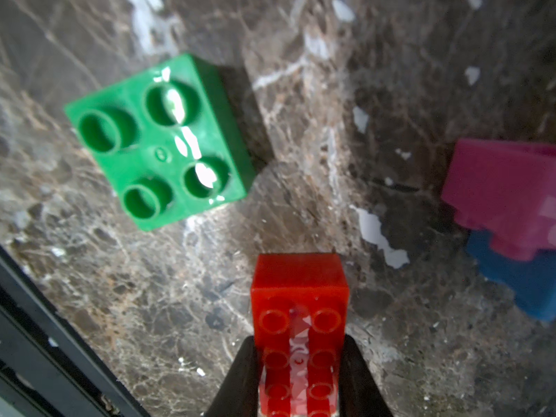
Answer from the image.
Q1. How far from the camera would you say the red brick at (x=300, y=285) is in centimeters?
A1. 7.3

Q2. Distance of point (x=411, y=209) relative to the loose green brick at (x=161, y=141) in centimeters?
A2. 8.0

Q3. Is the pink brick at (x=527, y=195) nearer to the point the photo was taken from than point (x=351, y=191)? True or false?
A3. true

